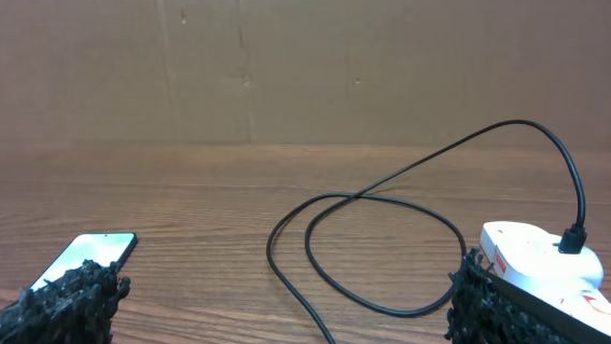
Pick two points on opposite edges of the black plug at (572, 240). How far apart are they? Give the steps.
Physical size ≈ 2.2 cm
Endpoints: (568, 253), (578, 227)
Apparent size = √((578 − 568)² + (253 − 227)²) = 28 px
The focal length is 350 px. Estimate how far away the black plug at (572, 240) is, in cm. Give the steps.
Depth = focal length × physical size / apparent size = 350 × 2.2 / 28 = 27.5 cm
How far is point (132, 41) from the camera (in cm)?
62.5
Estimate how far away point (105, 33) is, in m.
0.63
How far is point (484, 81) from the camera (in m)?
0.56
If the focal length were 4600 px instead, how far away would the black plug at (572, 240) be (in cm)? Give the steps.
Depth = focal length × physical size / apparent size = 4600 × 2.2 / 28 = 361.4 cm
